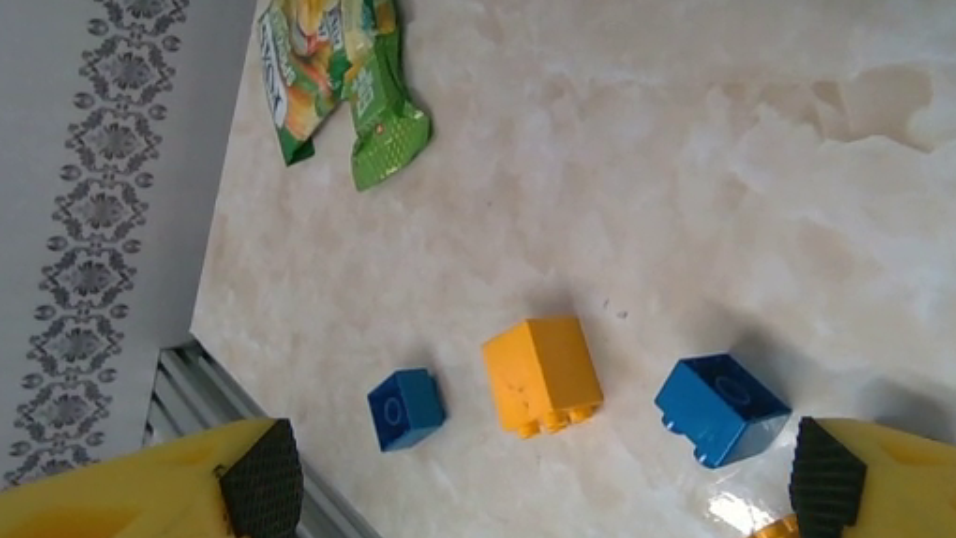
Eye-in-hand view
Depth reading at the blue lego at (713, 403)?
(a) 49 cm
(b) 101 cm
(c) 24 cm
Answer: c
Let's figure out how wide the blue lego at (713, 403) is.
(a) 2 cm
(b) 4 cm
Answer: b
